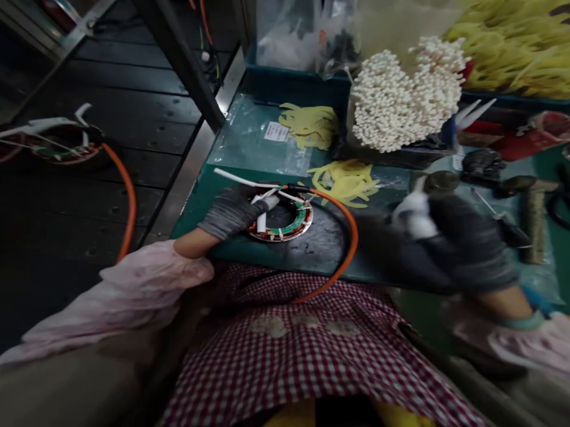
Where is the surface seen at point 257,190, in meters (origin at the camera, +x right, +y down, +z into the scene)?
(-0.042, -0.045, 0.279)

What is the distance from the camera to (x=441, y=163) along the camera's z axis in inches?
15.13

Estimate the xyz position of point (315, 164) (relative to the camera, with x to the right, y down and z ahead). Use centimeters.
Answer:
(6.2, -13.2, 37.6)

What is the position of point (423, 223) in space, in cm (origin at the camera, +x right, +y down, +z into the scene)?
(14.4, 1.4, 19.7)

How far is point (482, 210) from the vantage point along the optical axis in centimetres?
35.6

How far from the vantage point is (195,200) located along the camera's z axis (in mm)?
349

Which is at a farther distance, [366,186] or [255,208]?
[366,186]

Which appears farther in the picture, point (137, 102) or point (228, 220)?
point (137, 102)

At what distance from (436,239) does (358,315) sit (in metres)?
0.215

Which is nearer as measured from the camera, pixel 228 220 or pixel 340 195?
pixel 228 220

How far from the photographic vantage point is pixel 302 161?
0.375 meters

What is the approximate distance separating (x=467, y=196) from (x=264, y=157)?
41.1cm

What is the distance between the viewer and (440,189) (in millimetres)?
351

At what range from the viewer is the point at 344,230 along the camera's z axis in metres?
0.343

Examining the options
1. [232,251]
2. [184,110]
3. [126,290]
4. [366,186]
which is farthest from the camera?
[184,110]

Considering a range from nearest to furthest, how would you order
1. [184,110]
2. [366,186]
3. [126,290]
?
[126,290] → [366,186] → [184,110]

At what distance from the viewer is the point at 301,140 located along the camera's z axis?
1.285 feet

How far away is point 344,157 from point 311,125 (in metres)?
0.114

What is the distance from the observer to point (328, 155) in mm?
386

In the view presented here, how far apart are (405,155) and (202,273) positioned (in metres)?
0.431

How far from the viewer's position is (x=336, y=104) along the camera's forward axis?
39.1 cm

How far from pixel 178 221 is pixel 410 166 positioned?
18.48 inches

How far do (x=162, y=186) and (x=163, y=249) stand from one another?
204mm
